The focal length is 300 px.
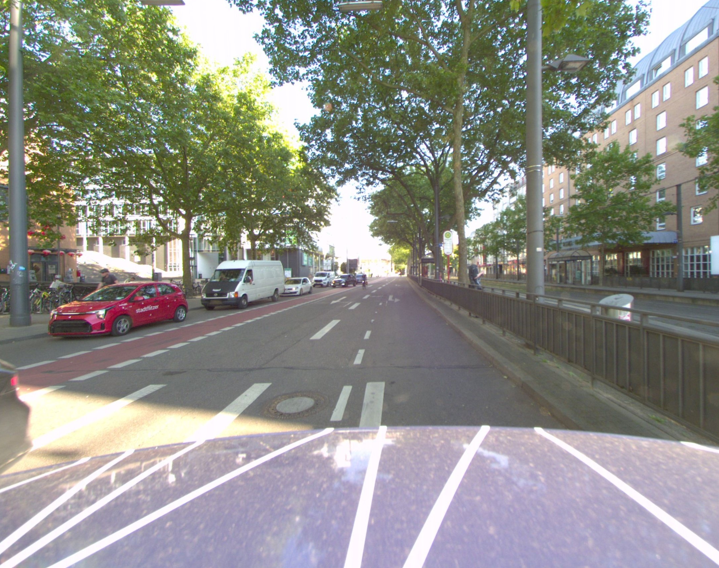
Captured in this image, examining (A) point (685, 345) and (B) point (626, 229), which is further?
(B) point (626, 229)

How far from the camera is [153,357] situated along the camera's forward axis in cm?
702

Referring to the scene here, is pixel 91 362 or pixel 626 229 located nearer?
pixel 91 362

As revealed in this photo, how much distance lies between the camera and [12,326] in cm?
1121

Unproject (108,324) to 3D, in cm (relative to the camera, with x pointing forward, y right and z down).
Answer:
(864, -661, 105)

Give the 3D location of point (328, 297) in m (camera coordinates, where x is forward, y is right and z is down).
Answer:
(21.81, -2.14, 0.97)

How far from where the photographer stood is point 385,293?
23.8 meters

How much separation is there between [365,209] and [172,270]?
54.6 meters

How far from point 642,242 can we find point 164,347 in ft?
104

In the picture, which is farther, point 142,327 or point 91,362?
point 142,327

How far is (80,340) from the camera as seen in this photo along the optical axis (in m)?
8.37

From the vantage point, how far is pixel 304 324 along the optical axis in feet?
34.8

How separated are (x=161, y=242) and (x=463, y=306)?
2710 cm

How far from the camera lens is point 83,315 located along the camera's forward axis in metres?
8.43

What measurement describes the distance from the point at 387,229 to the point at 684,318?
3409 centimetres

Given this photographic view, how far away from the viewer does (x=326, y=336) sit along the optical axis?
830cm

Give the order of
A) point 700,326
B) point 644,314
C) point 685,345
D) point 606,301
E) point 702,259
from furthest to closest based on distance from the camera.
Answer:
point 702,259 → point 606,301 → point 644,314 → point 700,326 → point 685,345

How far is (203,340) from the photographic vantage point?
338 inches

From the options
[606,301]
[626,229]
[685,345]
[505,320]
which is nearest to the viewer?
[685,345]

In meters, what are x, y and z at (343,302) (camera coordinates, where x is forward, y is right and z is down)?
(18.11, -0.90, 1.06)

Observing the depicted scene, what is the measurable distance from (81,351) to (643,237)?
30.8 metres

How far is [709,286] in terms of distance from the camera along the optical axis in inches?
583

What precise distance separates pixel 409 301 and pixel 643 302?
11.9m
